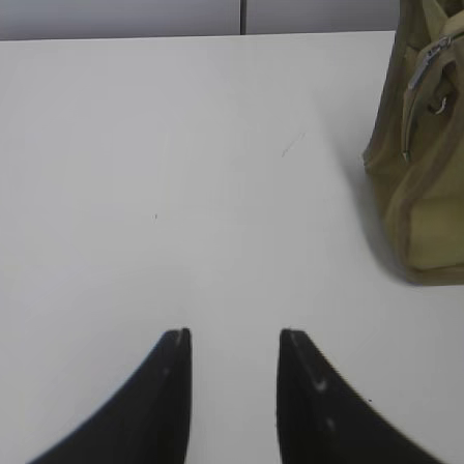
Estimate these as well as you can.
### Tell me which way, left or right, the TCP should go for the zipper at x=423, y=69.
Right.

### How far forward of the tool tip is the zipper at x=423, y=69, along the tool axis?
Around 258 mm.

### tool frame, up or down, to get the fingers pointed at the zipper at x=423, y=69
Up.

